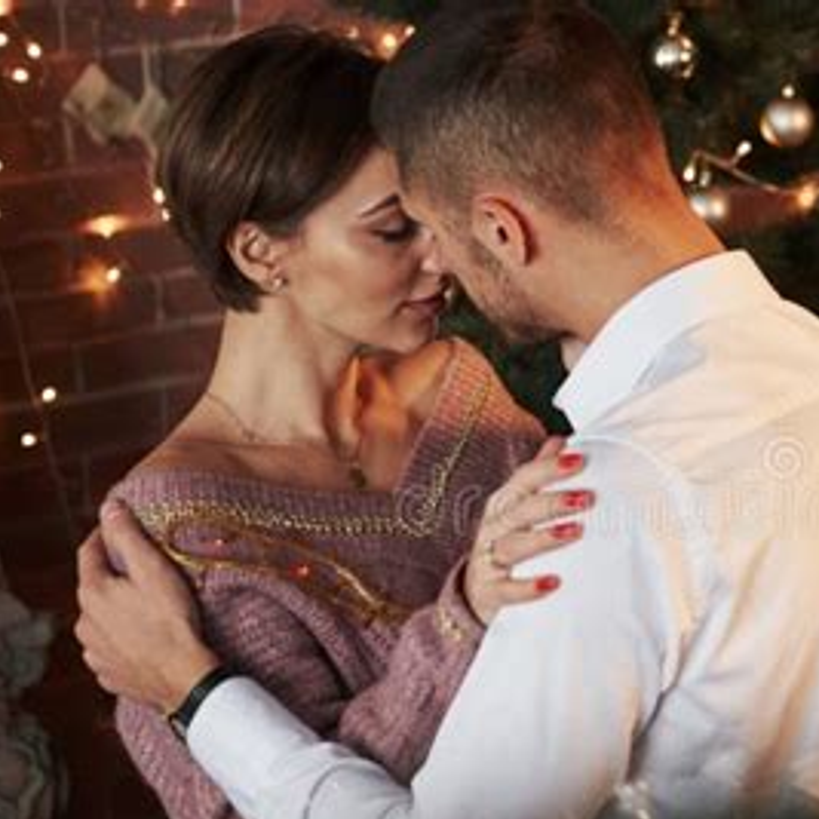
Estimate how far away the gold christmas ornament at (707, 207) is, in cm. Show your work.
Edges: (689, 202), (730, 202)
Actual span ≈ 3.8 cm
Span in pixels = 730 - 689 = 41 px
Focal length ≈ 3160 px
Depth = focal length · actual span / span in pixels = 3160 · 3.8 / 41 = 292.9 cm
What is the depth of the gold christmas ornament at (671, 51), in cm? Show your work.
Edges: (674, 24), (674, 77)
Actual span ≈ 4.9 cm
Span in pixels = 77 - 24 = 53 px
Depth = focal length · actual span / span in pixels = 3160 · 4.9 / 53 = 292.2 cm
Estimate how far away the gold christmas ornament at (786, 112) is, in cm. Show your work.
Edges: (788, 84), (788, 147)
Actual span ≈ 5.9 cm
Span in pixels = 147 - 84 = 63 px
Depth = focal length · actual span / span in pixels = 3160 · 5.9 / 63 = 295.9 cm
